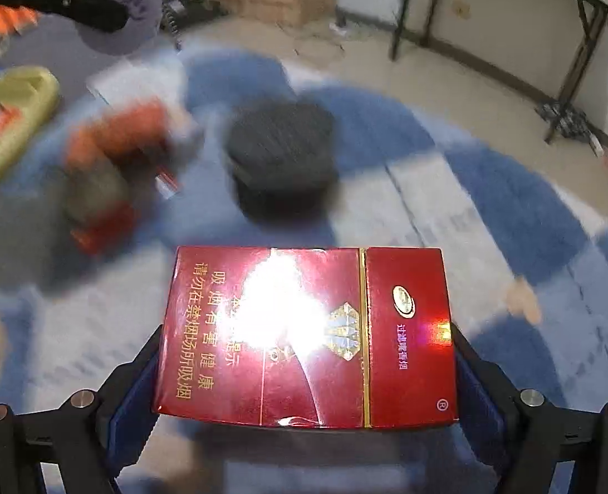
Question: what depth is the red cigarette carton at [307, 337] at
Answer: approx. 9.7 centimetres

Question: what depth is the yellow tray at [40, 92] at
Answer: approx. 26.3 centimetres

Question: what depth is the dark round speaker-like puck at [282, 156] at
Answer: approx. 17.1 centimetres

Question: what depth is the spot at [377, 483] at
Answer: approx. 12.6 centimetres

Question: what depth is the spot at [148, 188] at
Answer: approx. 21.7 centimetres

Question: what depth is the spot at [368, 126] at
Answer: approx. 25.9 centimetres

